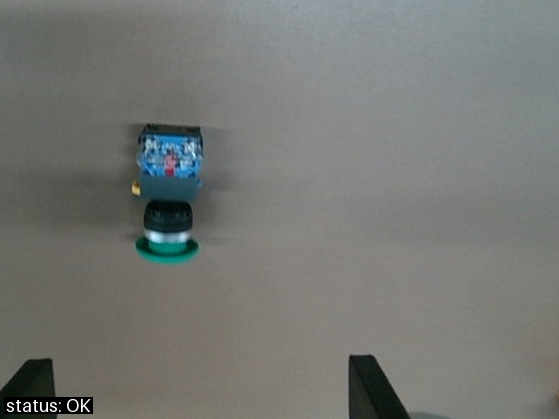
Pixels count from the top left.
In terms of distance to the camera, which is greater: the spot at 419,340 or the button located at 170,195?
the spot at 419,340
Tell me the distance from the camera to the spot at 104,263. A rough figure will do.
32 cm
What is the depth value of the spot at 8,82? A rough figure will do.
27 cm
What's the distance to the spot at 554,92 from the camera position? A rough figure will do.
31 cm
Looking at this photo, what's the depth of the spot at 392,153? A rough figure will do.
31 cm
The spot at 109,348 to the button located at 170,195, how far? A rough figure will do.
14 cm
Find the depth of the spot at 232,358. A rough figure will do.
36 cm
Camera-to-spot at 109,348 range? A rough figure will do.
35 cm
